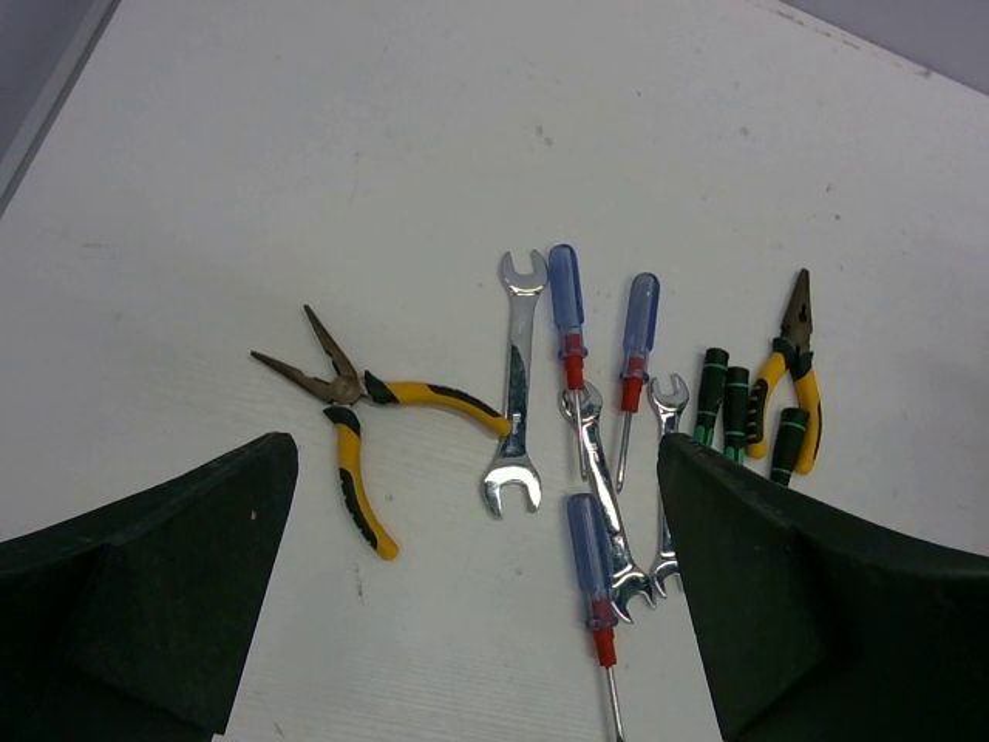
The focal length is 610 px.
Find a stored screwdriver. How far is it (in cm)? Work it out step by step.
Location: (643, 297)
Edges: (617, 490), (647, 274)
Apparent size = √((647 - 617)² + (490 - 274)²) = 218 px
Real size ≈ 15.5 cm
Distance = focal length · real size / apparent size = 610 · 15.5 / 218 = 43.4 cm
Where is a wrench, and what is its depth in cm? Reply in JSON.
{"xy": [513, 467], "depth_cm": 38.2}
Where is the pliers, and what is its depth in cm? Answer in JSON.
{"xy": [342, 393], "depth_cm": 36.0}
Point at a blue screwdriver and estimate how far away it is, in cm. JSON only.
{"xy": [592, 555], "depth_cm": 37.2}
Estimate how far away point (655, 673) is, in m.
0.378
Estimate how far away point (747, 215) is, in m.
0.481
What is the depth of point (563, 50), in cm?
47.4
